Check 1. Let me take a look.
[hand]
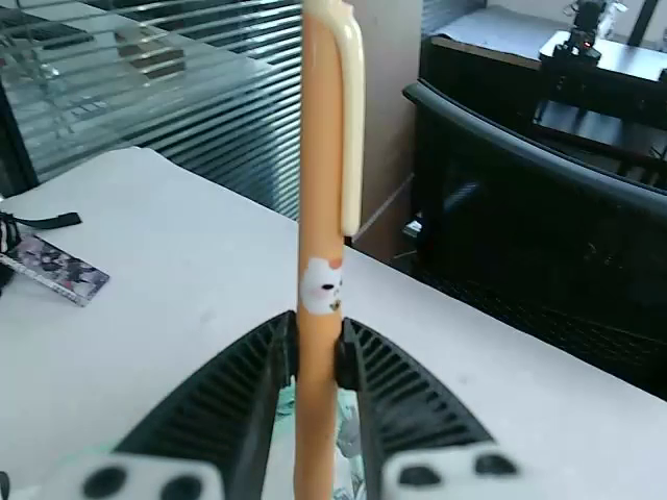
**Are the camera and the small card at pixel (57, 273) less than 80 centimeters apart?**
Yes

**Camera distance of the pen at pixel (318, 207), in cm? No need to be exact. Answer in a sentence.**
The pen at pixel (318, 207) has a depth from the camera of 12 centimeters.

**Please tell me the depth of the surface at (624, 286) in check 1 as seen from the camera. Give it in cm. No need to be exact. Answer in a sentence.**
The surface at (624, 286) in check 1 has a depth from the camera of 58 centimeters.

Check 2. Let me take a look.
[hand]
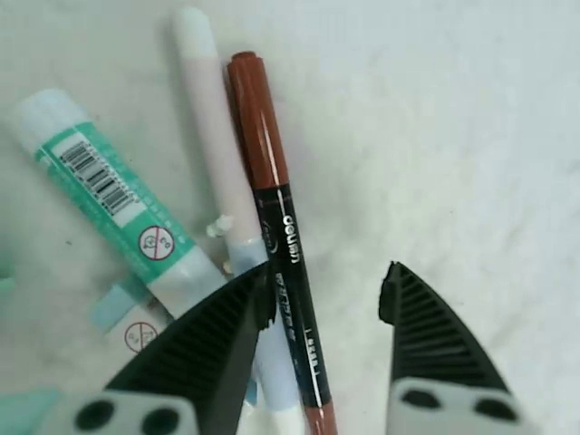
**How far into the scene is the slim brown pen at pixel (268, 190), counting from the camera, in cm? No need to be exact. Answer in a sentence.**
The depth at the slim brown pen at pixel (268, 190) is 13 centimeters.

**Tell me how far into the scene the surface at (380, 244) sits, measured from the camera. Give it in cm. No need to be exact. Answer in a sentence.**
The surface at (380, 244) is at a depth of 16 centimeters.

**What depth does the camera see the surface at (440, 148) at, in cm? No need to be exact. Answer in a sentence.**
The surface at (440, 148) appears at a camera distance of 15 centimeters.

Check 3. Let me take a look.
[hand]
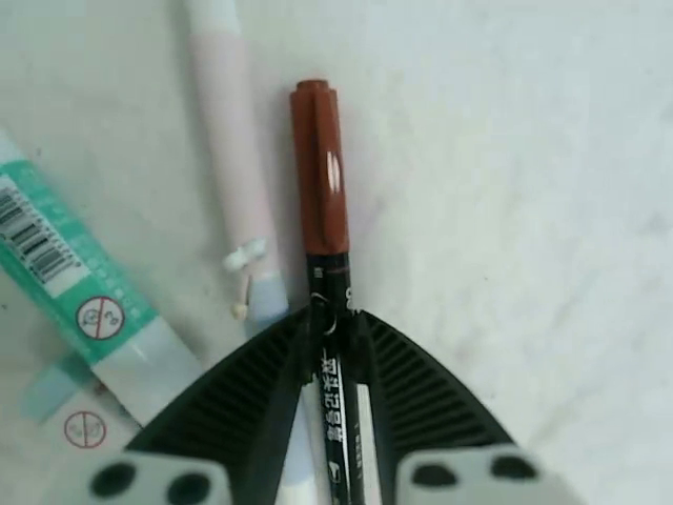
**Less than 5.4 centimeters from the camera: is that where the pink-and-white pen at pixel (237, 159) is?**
No

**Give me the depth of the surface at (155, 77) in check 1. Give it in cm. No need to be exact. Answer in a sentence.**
Relative to the camera, the surface at (155, 77) in check 1 sits at a depth of 77 centimeters.

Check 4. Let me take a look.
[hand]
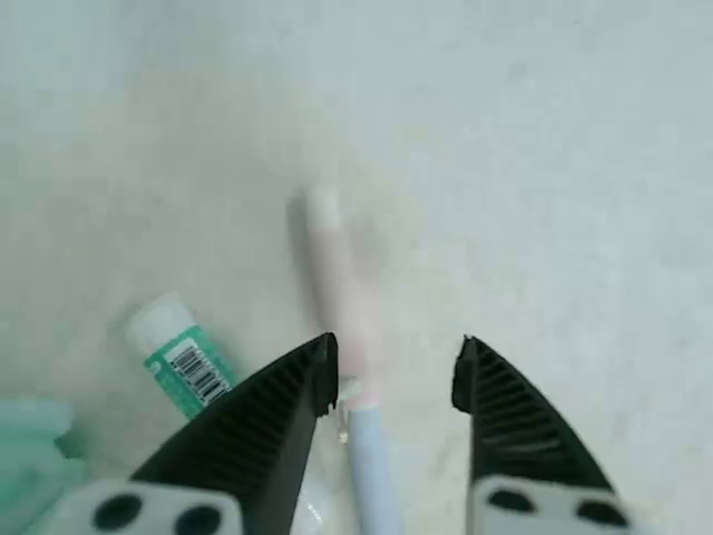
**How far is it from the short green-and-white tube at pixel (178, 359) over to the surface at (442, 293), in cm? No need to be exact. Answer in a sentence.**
A string stretched from the short green-and-white tube at pixel (178, 359) to the surface at (442, 293) would measure 9 centimeters.

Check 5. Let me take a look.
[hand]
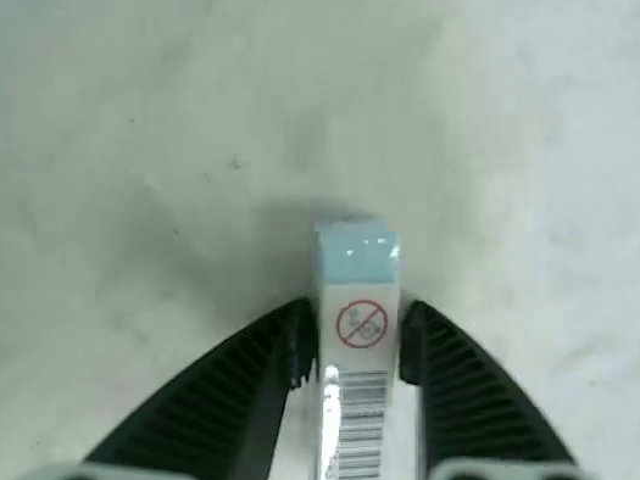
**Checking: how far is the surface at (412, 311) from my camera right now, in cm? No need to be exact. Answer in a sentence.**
Relative to the camera, the surface at (412, 311) sits at a depth of 13 centimeters.

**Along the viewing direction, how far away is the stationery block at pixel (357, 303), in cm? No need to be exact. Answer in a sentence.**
The z-distance from the camera to the stationery block at pixel (357, 303) is 11 centimeters.

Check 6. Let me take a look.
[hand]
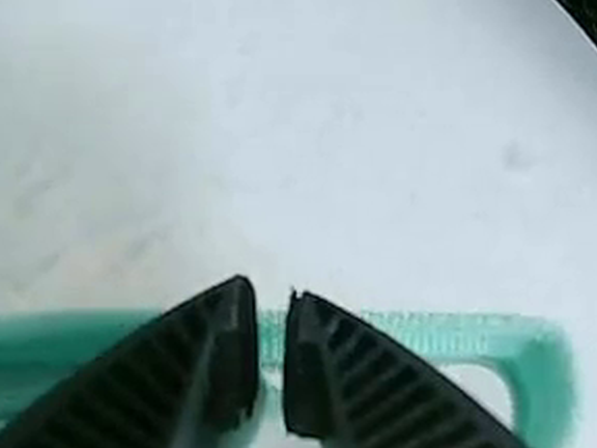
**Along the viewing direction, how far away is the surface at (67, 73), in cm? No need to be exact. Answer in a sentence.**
The camera is separated from the surface at (67, 73) by 38 centimeters.

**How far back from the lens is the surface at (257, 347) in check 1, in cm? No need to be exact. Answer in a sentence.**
The surface at (257, 347) in check 1 lies at roughly 12 centimeters from the camera.

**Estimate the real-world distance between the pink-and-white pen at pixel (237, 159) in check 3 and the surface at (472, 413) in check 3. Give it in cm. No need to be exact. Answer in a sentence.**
Taking depth into account, the pink-and-white pen at pixel (237, 159) in check 3 and the surface at (472, 413) in check 3 are 9 centimeters apart.

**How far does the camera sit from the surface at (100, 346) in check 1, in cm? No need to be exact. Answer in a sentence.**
The depth of the surface at (100, 346) in check 1 is 46 centimeters.

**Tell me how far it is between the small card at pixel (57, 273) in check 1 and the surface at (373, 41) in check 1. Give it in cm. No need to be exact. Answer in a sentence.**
The Euclidean distance from the small card at pixel (57, 273) in check 1 to the surface at (373, 41) in check 1 measures 91 centimeters.

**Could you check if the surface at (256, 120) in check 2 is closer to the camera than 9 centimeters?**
No

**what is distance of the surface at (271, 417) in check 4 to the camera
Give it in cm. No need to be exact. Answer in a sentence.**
The range from the camera to the surface at (271, 417) in check 4 is 10 centimeters.

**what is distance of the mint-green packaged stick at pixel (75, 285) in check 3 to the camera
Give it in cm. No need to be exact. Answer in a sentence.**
Along the camera's viewing axis, the mint-green packaged stick at pixel (75, 285) in check 3 is 11 centimeters out.

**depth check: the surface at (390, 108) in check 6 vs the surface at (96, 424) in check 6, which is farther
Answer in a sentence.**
Between the surface at (390, 108) in check 6 and the surface at (96, 424) in check 6, the one lying at greater depth is the surface at (390, 108) in check 6.

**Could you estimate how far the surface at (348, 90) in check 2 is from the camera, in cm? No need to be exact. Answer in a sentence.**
The surface at (348, 90) in check 2 has a depth from the camera of 15 centimeters.

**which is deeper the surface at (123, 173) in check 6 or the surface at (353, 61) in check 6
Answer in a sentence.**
Between the surface at (123, 173) in check 6 and the surface at (353, 61) in check 6, the one lying at greater depth is the surface at (353, 61) in check 6.

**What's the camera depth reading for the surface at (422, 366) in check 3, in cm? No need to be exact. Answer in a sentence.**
The distance between the lens and the surface at (422, 366) in check 3 is 11 centimeters.

